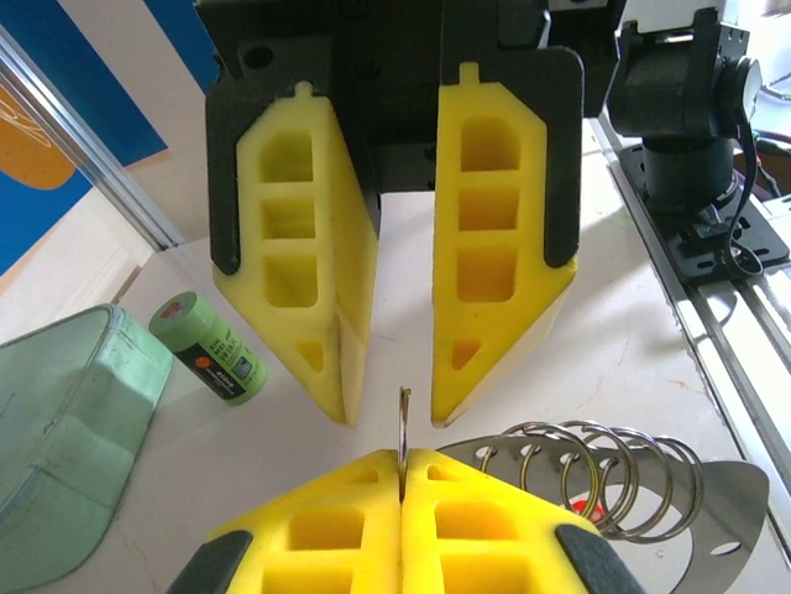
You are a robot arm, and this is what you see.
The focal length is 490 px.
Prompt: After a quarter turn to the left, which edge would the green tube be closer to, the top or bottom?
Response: bottom

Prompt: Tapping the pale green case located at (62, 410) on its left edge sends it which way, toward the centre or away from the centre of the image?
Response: toward the centre

